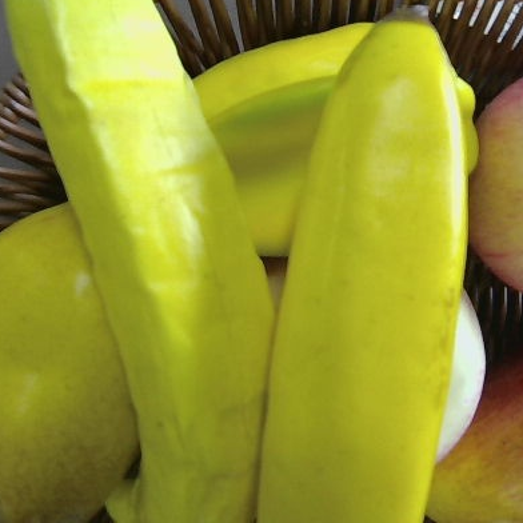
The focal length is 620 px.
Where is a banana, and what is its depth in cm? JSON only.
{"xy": [362, 356], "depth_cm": 12.7}
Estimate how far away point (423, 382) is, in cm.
12.8
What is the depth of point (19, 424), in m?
0.158
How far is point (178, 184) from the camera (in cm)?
14.3
